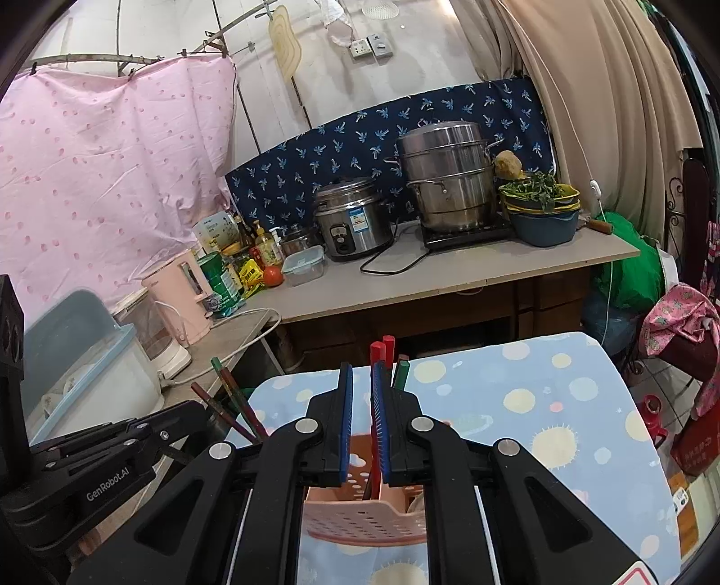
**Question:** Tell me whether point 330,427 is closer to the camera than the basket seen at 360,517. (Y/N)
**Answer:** Y

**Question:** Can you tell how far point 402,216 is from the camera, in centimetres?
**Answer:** 116.9

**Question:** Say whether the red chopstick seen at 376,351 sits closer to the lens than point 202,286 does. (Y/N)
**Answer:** Y

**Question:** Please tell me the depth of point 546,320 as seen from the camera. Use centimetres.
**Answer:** 74.3

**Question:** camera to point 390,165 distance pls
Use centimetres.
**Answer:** 103.0

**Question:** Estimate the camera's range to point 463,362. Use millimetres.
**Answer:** 436

